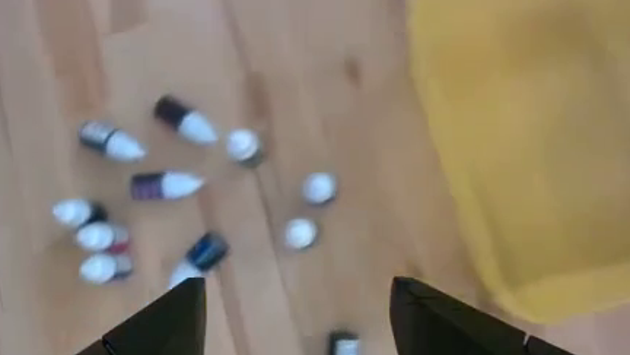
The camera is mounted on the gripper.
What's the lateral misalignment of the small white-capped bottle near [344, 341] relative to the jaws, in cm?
4.0 cm right
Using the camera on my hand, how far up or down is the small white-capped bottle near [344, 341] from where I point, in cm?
11.4 cm down
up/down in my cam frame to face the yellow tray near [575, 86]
up
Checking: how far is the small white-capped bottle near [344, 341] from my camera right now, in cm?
29.0 cm
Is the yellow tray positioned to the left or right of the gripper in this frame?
right
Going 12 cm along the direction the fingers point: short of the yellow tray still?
yes
